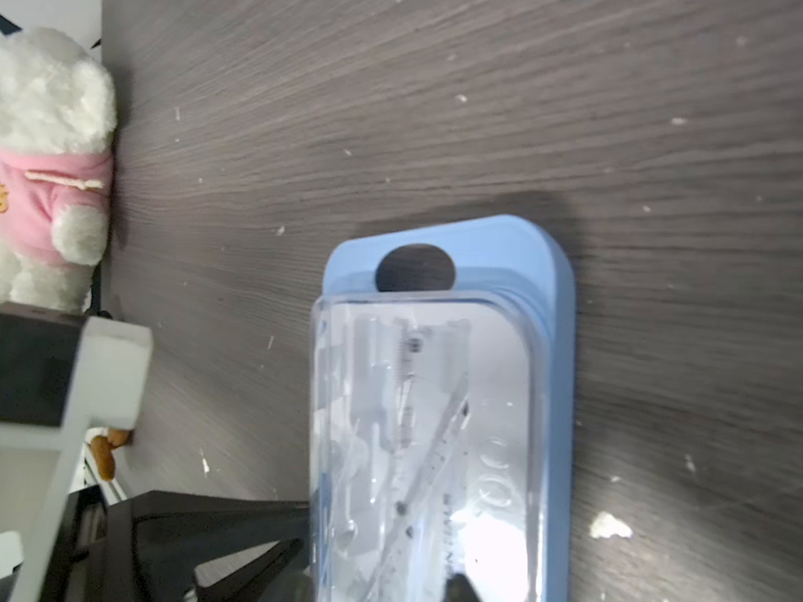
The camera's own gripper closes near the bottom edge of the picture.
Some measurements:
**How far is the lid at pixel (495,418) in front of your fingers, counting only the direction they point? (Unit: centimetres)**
4 centimetres

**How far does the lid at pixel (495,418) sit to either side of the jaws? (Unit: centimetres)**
right by 3 centimetres

